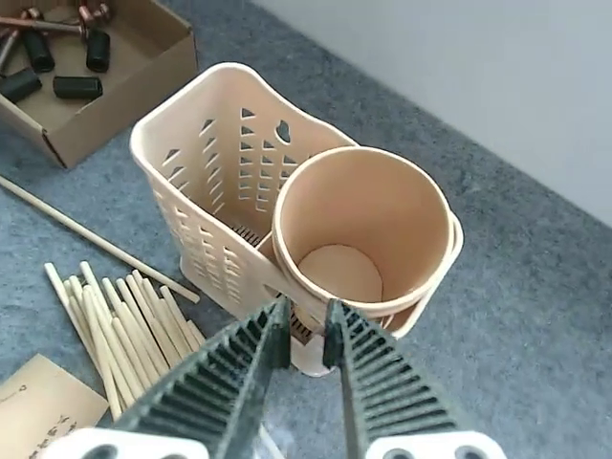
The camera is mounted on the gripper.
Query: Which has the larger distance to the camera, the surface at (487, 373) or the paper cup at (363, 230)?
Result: The surface at (487, 373)
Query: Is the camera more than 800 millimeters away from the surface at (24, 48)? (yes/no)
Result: No
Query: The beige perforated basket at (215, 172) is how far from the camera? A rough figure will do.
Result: 285 millimeters
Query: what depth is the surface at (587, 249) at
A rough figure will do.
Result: 402 millimeters
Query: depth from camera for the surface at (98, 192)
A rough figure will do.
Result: 345 millimeters
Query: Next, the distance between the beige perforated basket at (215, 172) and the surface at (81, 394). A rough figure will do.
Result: 151 millimeters
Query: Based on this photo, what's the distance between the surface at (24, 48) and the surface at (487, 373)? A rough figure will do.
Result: 484 millimeters
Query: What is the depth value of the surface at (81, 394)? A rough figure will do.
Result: 241 millimeters
